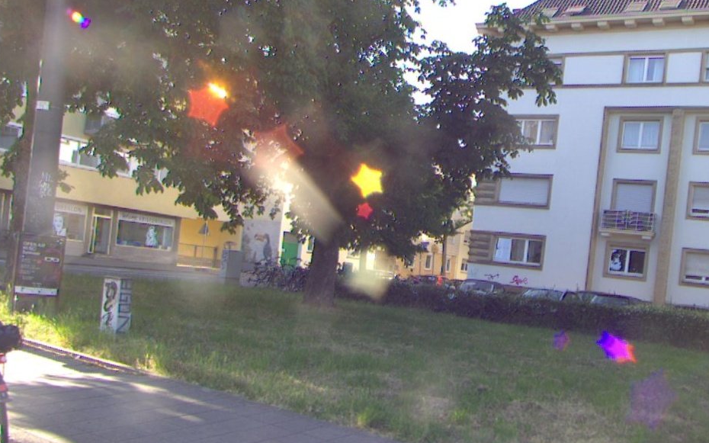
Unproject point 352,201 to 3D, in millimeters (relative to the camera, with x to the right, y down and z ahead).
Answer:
(-13, -471, 19028)

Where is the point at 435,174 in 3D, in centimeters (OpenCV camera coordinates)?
(210, -115, 1925)

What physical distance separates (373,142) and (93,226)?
39.0 meters

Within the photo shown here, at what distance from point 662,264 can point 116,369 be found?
3208cm

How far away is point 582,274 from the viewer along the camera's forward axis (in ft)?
123

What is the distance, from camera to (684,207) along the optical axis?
115 feet

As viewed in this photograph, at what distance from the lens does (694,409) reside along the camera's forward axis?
8271 mm

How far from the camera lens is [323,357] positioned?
381 inches

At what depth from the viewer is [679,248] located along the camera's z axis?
35070mm

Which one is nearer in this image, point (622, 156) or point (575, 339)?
point (575, 339)

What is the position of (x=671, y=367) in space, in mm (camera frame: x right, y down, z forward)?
(5976, 2653, 13439)

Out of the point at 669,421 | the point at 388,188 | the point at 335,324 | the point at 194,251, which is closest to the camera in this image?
the point at 669,421

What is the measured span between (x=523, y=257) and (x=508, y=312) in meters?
17.5

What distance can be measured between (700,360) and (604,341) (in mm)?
3281

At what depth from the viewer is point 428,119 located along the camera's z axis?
17.5 metres

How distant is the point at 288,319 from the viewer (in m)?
16.5

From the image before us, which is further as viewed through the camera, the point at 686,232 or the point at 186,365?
the point at 686,232

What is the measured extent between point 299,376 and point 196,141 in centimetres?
555

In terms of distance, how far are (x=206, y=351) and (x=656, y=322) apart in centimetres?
1438

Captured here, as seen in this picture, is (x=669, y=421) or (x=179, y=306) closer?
(x=669, y=421)

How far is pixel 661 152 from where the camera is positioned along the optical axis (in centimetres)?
3612

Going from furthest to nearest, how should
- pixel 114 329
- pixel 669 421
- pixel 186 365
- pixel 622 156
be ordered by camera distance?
1. pixel 622 156
2. pixel 114 329
3. pixel 186 365
4. pixel 669 421

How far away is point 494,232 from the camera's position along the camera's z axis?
40.6 meters
